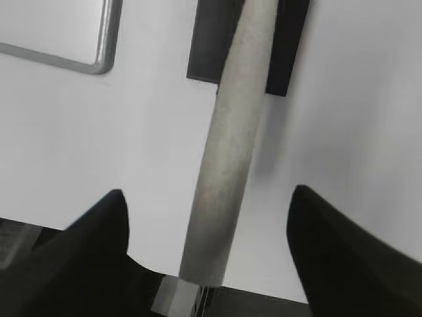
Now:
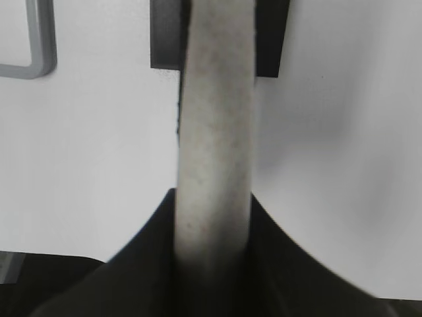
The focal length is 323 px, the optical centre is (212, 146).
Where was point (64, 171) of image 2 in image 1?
[99, 154]
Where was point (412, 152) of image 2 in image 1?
[391, 174]
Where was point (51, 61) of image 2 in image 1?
[110, 61]
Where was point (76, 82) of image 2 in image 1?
[126, 81]
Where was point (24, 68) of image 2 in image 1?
[88, 65]
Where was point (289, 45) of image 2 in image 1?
[296, 73]
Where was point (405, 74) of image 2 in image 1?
[387, 107]
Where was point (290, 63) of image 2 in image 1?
[296, 87]
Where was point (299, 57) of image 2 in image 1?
[303, 83]
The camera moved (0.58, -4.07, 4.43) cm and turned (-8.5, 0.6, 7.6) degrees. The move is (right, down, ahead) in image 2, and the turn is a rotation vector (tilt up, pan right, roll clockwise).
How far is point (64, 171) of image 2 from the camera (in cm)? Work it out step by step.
In image 1: (99, 154)
Lens distortion: small
Corrected for the turn = (99, 154) rotated by (8.5, -0.6, -7.6) degrees = (94, 121)
Disparity in y = 121 − 171 = -50 px
Pixels from centre = 121 − 146 = -25 px
Depth = (focal length × move down − pixels from centre × move ahead) / disparity = (323 × (-4.07) − (-25) × 4.43) / (-50) = (-1314.61 − (-110.75)) / (-50) = -1203.86 / (-50) = 24.1 cm
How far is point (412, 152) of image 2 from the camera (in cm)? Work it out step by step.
In image 1: (391, 174)
Lens distortion: small
Corrected for the turn = (391, 174) rotated by (8.5, -0.6, -7.6) degrees = (386, 102)
Disparity in y = 102 − 152 = -50 px
Pixels from centre = 102 − 146 = -44 px
Depth = (focal length × move down − pixels from centre × move ahead) / disparity = (323 × (-4.07) − (-44) × 4.43) / (-50) = (-1314.61 − (-194.92)) / (-50) = -1119.69 / (-50) = 22.4 cm
